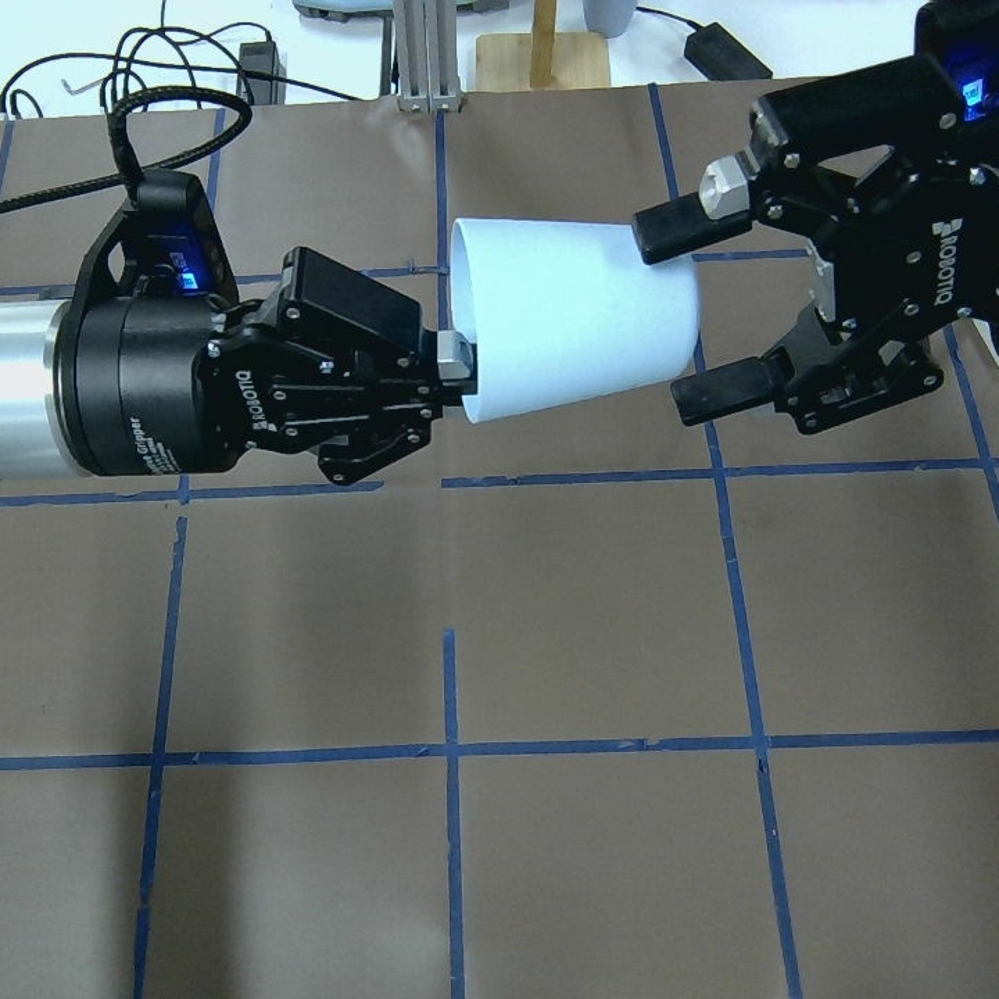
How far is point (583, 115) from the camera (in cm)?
105.3
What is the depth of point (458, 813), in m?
0.77
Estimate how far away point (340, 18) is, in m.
1.23
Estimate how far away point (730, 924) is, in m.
0.72
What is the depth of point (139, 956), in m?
0.73
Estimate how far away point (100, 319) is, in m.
0.38
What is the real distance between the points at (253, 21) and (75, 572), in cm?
78.8
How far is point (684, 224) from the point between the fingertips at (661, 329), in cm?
5.5
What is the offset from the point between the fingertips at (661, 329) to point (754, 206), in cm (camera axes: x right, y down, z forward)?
1.8, -3.2, -5.3
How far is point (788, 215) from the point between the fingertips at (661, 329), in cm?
6.7
